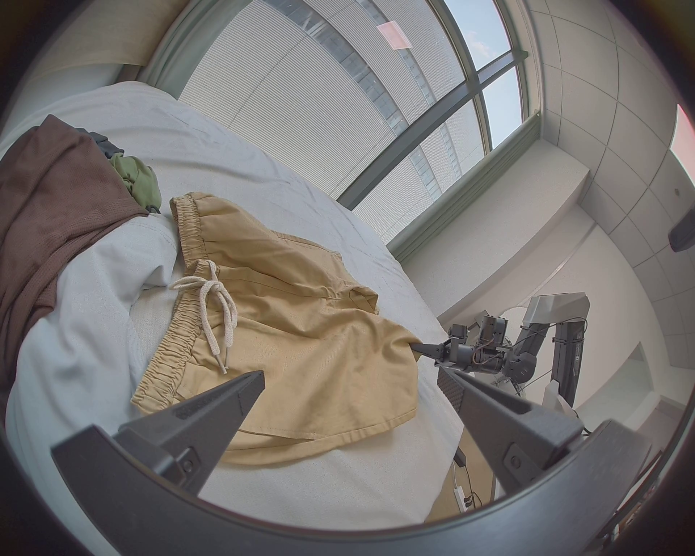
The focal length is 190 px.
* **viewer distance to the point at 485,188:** 179 cm.
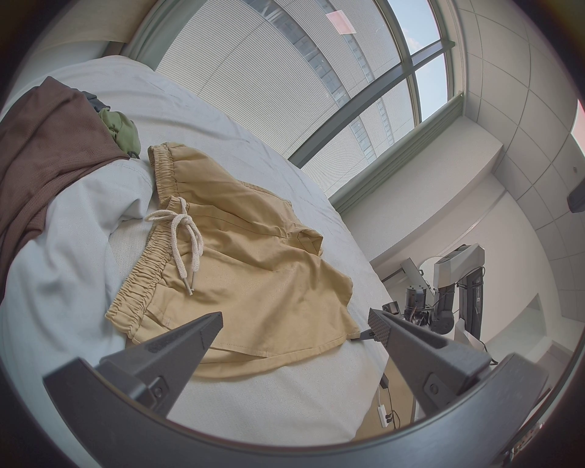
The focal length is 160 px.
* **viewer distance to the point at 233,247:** 24 cm.
